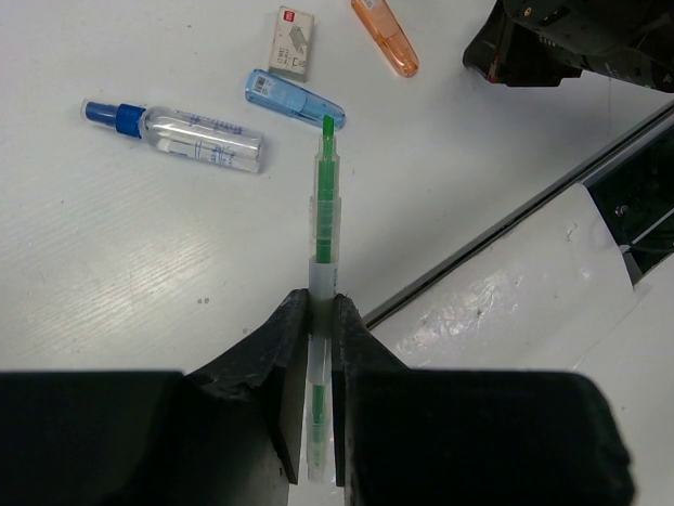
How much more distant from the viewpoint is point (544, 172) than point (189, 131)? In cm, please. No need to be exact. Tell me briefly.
Compared with point (189, 131), point (544, 172) is farther from the lens by 10 cm.
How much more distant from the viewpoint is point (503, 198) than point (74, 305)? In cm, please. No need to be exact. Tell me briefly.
Compared with point (74, 305), point (503, 198) is farther from the lens by 10 cm.
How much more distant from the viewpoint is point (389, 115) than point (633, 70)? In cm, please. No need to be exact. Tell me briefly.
Compared with point (633, 70), point (389, 115) is farther from the lens by 15 cm.
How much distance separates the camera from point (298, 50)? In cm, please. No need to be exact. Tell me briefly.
The range from the camera to point (298, 50) is 35 cm.
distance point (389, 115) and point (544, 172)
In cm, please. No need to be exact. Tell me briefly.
Point (389, 115) and point (544, 172) sit about 17 cm from each other.
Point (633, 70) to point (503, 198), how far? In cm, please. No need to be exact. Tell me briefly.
The segment joining point (633, 70) and point (503, 198) has a length of 18 cm.
